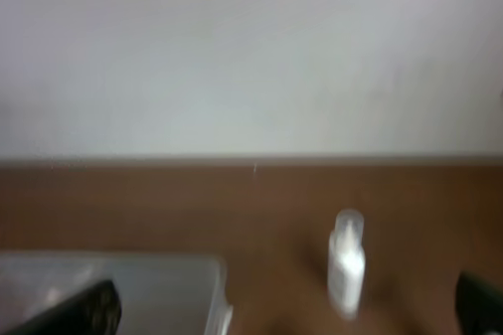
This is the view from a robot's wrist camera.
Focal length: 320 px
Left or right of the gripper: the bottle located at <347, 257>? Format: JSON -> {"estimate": "right"}
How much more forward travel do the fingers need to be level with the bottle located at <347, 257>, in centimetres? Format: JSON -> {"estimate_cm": 21.9}
